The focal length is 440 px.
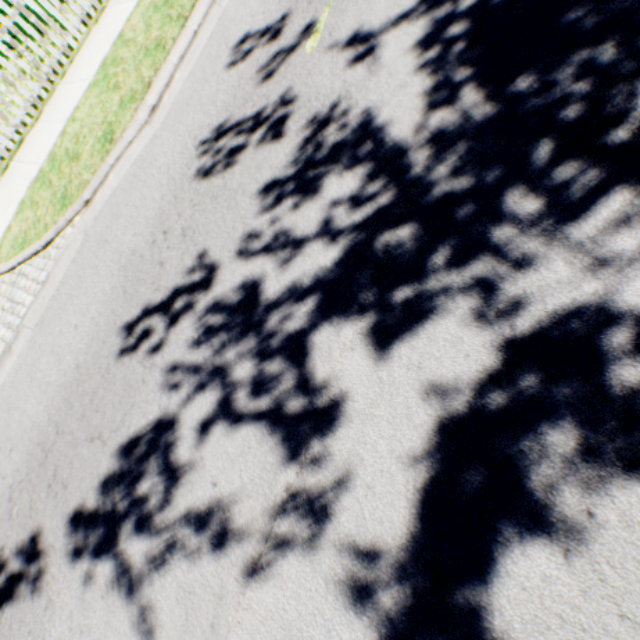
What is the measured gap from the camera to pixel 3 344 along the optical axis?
18.9ft

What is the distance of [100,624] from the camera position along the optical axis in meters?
3.50

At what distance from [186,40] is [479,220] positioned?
5528mm

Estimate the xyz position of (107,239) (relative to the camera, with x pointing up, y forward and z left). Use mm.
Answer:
(1008, 5553, 2668)

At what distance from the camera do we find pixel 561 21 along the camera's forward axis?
360 cm

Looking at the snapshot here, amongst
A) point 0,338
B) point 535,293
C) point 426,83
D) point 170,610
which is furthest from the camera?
point 0,338

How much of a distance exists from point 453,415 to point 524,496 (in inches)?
23.4

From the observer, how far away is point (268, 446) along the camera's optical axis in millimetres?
3398

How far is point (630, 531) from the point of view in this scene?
2.26m

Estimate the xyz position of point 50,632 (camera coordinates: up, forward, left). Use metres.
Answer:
(-2.65, 3.70, 2.28)

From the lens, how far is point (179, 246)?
4.82 metres

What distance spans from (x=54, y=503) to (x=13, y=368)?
2.09m

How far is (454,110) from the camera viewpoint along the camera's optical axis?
12.4 feet

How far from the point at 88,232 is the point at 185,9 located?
3810mm

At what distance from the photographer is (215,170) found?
5035 millimetres

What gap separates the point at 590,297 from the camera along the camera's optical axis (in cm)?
275

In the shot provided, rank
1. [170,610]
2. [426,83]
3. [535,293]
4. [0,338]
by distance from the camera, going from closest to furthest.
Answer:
[535,293] → [170,610] → [426,83] → [0,338]

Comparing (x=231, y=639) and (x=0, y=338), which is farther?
(x=0, y=338)

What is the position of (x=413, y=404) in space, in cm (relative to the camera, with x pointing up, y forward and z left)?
(-57, 301, -63)

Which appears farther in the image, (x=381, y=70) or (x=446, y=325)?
(x=381, y=70)

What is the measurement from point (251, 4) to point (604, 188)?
5.41m

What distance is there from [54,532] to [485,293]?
4347 millimetres

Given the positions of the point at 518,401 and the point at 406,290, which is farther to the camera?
the point at 406,290
